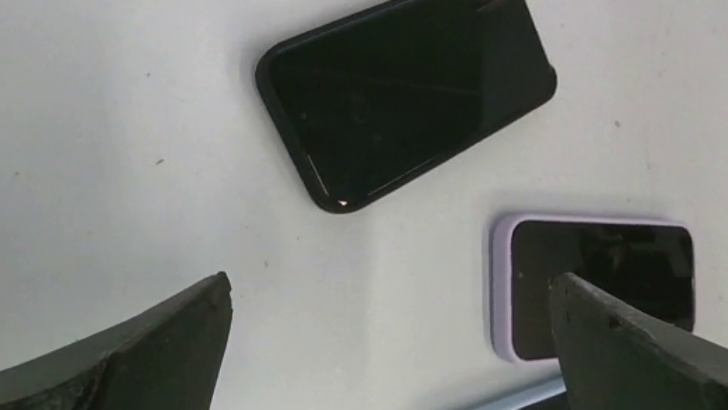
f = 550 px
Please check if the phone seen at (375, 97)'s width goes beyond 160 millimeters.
no

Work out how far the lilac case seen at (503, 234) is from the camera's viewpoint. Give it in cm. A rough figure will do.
Roughly 27 centimeters.

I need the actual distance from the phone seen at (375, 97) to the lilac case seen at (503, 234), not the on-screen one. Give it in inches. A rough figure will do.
The distance is about 4 inches.

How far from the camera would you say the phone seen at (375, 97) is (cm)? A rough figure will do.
Approximately 23 centimeters.

